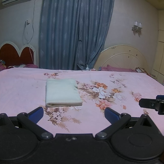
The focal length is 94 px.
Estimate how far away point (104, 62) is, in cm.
201.8
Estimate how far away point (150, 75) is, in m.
2.140
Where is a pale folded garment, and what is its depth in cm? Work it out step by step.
Position in the image: (62, 92)
Edges: (45, 92), (78, 91)
Apparent span = sqrt((78 - 45)^2 + (92 - 91)^2) = 33 px
Physical span: about 18.3 cm
Depth = focal length * physical span / apparent span = 94 * 18.3 / 33 = 52.1 cm
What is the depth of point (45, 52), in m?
1.776
